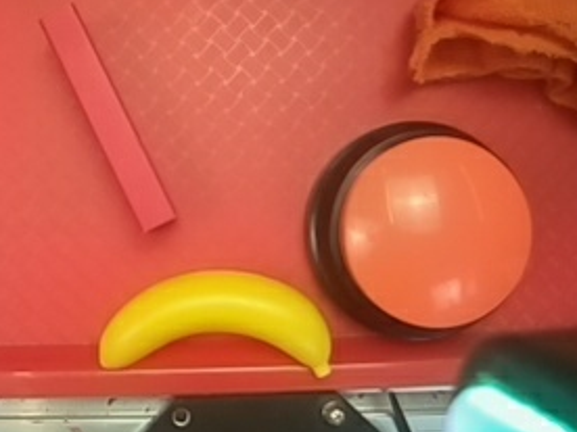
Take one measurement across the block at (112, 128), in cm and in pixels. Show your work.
True span ≈ 10.0 cm
Edges: (56, 14), (160, 225)
Span in the image = sqrt((160 - 56)^2 + (225 - 14)^2) = 235 px
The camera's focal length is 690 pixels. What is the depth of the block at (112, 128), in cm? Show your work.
Depth = focal length * true span / span in the image = 690 * 10.0 / 235 = 29.4 cm
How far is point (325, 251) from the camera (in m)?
0.286
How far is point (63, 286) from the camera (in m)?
0.309
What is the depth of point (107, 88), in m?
0.288
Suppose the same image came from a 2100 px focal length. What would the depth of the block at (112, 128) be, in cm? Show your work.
Depth = focal length * true span / span in the image = 2100 * 10.0 / 235 = 89.4 cm
